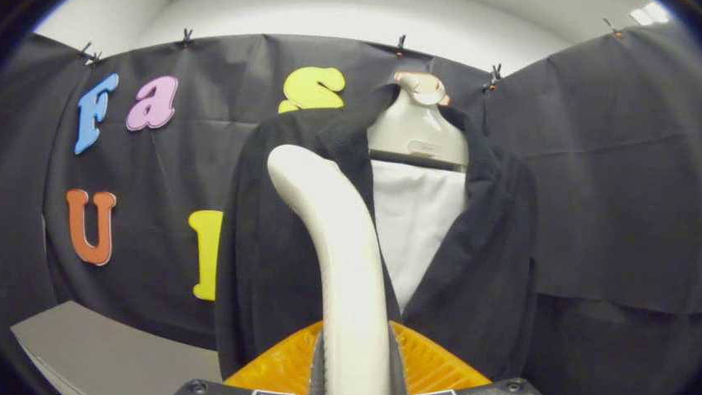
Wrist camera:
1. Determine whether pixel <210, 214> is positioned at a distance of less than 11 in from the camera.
Nope
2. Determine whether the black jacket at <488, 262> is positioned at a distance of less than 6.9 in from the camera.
Nope
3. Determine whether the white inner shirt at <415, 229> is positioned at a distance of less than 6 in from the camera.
Nope
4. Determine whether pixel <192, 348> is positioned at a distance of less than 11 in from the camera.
Nope
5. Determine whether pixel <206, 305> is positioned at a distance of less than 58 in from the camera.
Yep
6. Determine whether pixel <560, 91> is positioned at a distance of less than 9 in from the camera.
Nope
